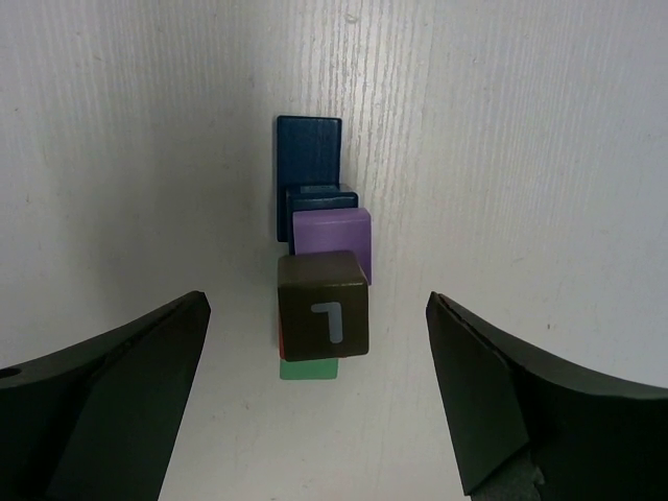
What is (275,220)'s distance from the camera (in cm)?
21.2

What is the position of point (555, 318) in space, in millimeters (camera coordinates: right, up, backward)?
(137, -38, -251)

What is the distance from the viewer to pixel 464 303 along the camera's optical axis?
0.240 metres

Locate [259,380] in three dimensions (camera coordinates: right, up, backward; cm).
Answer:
(-4.4, -7.3, -24.2)

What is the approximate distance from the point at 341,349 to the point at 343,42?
0.140 metres

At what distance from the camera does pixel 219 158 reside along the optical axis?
199 mm

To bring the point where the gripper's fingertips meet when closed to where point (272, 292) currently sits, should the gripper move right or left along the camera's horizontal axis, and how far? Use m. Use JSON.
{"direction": "left", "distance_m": 0.027}

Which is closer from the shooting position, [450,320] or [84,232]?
[450,320]

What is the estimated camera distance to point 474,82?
20.1 centimetres

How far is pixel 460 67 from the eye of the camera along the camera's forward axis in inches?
7.79

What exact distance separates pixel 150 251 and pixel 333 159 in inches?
4.14

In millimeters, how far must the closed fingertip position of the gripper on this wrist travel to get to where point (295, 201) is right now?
43

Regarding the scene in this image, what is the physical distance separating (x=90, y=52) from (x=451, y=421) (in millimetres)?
208

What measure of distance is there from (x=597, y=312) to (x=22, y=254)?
32.7cm

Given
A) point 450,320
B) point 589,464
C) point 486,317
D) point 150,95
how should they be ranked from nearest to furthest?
point 589,464, point 450,320, point 150,95, point 486,317

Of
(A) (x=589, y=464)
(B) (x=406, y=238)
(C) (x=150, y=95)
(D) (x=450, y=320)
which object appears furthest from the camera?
(B) (x=406, y=238)

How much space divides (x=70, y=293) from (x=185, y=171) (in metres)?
0.090

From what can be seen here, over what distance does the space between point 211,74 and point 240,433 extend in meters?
0.205

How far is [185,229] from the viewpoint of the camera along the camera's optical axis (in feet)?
0.683

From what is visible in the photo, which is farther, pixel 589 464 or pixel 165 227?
pixel 165 227

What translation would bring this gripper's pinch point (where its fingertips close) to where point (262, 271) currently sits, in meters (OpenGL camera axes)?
(-0.032, 0.008, -0.071)

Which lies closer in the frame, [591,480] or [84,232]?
[591,480]

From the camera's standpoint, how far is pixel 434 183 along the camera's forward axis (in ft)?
0.706

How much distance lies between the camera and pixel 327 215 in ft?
0.516

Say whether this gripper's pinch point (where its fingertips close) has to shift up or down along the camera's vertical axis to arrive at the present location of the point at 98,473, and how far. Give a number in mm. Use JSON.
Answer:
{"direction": "down", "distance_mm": 27}

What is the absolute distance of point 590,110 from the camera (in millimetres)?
212

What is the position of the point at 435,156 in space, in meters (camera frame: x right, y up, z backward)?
(0.052, 0.052, -0.211)
